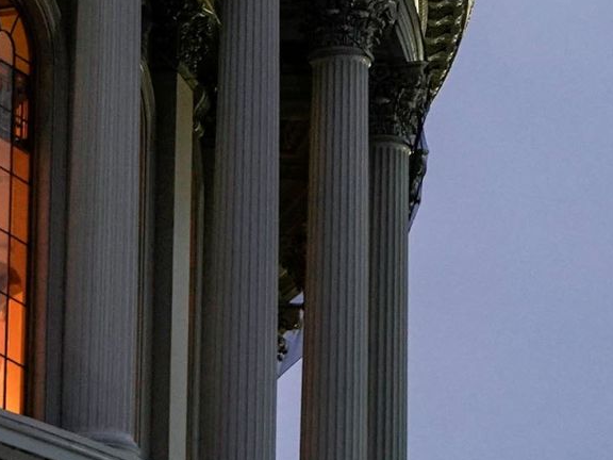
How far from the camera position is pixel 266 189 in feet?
180

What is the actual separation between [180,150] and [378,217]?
319cm

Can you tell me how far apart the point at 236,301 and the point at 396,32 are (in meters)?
6.28

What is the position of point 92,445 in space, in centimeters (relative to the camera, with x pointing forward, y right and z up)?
(4957, -214, -215)

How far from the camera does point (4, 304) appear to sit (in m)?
54.7

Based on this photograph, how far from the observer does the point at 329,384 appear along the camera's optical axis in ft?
188

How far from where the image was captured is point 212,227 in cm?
5654

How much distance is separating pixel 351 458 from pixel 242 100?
15.4ft

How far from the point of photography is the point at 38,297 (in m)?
54.8

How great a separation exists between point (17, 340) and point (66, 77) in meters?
3.42

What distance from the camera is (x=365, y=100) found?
58.2 metres

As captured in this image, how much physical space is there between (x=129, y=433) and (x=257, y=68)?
5532 millimetres

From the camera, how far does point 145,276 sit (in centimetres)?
5754

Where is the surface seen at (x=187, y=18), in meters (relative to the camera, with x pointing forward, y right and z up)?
(58.25, -1.39, 2.48)

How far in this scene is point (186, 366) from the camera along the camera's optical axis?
58.1m

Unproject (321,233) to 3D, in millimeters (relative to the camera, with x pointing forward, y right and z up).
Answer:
(57695, 179, -43)

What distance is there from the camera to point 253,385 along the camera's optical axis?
177 ft

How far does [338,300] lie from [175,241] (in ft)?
7.27
